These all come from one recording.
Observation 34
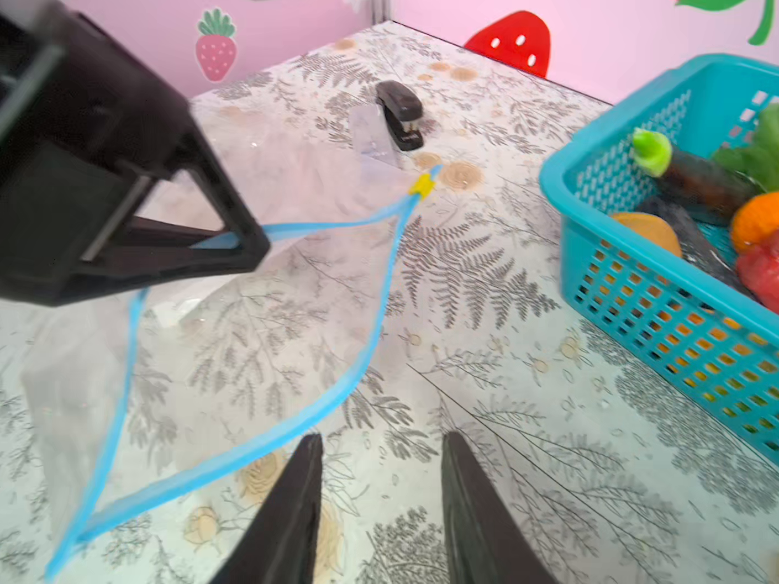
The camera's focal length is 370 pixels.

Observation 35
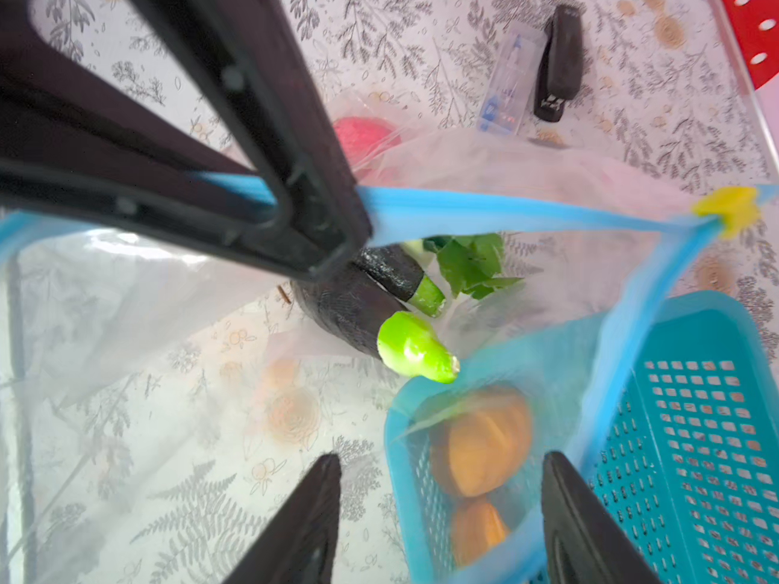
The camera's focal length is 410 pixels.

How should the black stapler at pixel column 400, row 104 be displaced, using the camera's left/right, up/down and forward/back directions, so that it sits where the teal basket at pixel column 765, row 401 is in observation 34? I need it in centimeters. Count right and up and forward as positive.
+17.4, -21.7, -21.6

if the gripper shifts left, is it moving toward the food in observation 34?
No

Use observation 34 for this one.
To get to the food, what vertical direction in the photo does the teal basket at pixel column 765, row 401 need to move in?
up

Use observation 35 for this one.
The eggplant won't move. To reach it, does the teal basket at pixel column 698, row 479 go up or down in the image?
up

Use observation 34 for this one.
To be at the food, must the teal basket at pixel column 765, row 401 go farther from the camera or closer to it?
farther

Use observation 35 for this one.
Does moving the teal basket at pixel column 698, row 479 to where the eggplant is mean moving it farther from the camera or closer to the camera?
closer

